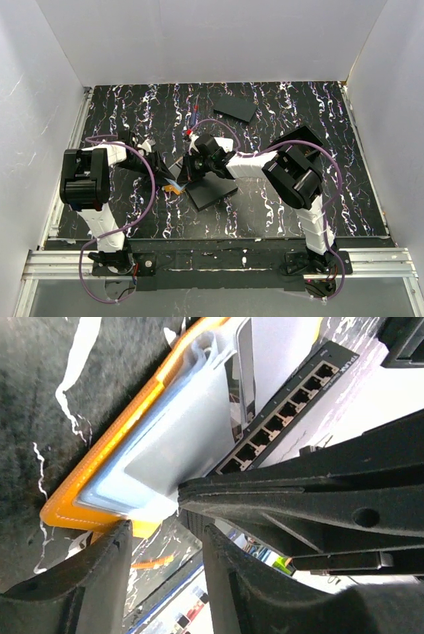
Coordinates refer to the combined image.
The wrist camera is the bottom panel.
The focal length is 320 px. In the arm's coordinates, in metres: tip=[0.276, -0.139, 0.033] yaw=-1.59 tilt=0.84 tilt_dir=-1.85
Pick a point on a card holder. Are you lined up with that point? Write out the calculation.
Card holder: at (158, 449)
Going straight down, the gripper lands at: (144, 508)
Error right in the image ≈ 0.010 m
Error up in the image ≈ 0.039 m
Image right, in the arm's axes = (cos(yaw), sin(yaw)) = (cos(-1.59), sin(-1.59)) = (-0.019, -1.000)
Image up, in the arm's axes = (-sin(yaw), cos(yaw)) = (1.000, -0.019)
Move = error right · image right + error up · image up = 0.010 · (-0.019, -1.000) + 0.039 · (1.000, -0.019) = (0.039, -0.011) m
Goal = tip + move = (0.276, -0.139) + (0.039, -0.011) = (0.315, -0.150) m
Distance to move = √(0.039² + (-0.011)²) = 0.041 m
Lined up (within 0.02 m)? 0.041 ≥ 0.02, so no
